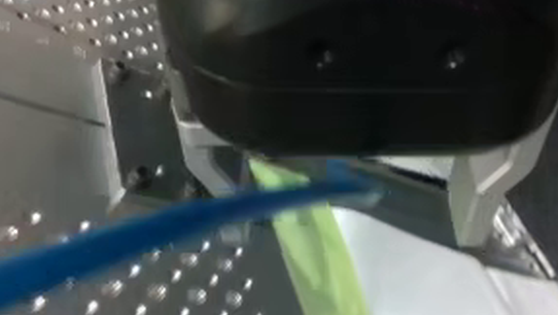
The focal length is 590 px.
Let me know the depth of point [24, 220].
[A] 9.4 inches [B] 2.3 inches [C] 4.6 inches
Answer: A
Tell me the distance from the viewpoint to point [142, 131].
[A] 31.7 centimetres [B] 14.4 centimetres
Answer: A
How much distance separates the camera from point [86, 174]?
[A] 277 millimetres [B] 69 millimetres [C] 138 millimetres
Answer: A
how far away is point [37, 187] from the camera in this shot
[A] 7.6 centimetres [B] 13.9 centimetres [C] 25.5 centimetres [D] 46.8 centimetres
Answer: C
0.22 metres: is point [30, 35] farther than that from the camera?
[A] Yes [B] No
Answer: A
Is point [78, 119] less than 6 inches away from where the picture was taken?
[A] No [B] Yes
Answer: A
